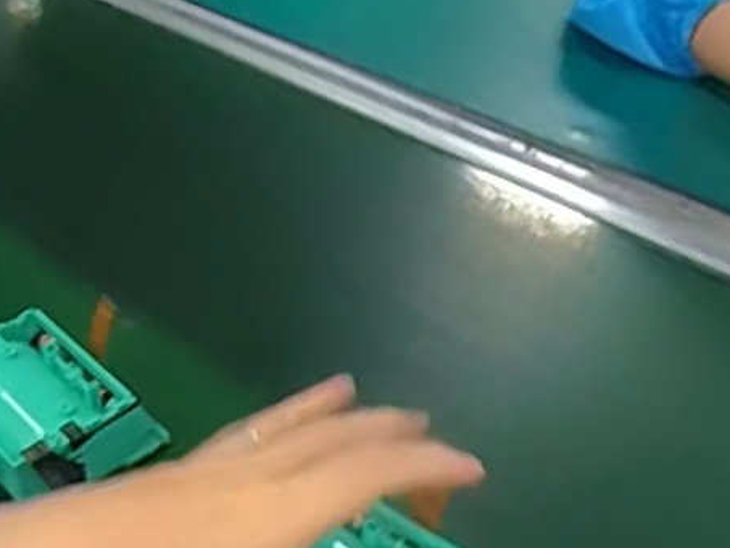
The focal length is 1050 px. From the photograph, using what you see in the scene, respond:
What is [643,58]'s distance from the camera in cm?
73.1

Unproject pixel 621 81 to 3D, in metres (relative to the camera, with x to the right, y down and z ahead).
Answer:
(0.179, -0.135, 0.744)

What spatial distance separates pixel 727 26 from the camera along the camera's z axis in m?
0.692

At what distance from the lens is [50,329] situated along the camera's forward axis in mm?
455

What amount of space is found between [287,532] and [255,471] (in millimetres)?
20

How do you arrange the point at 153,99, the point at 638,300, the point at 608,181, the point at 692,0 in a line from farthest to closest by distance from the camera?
the point at 153,99 → the point at 638,300 → the point at 692,0 → the point at 608,181

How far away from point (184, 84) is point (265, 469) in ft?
3.071

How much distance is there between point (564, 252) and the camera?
3.536ft

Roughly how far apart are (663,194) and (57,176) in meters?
0.861

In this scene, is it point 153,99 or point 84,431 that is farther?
point 153,99

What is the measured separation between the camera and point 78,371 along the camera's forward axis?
44.7 cm

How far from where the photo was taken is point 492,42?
1.267 metres

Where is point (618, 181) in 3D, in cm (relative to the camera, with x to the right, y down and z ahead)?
(15.0, -5.6, 63.5)

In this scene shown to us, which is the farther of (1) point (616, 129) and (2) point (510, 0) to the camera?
(2) point (510, 0)

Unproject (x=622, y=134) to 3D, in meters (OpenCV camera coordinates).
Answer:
(0.182, -0.099, 0.755)

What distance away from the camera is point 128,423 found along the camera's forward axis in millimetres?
419

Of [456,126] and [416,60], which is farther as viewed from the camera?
[416,60]

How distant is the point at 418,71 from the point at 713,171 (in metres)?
0.583

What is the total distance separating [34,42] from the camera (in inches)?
47.96

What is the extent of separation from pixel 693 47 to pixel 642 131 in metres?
0.068

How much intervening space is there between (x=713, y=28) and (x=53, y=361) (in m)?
0.485

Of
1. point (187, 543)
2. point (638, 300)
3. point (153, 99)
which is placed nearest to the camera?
point (187, 543)

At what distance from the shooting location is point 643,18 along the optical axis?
0.719 meters
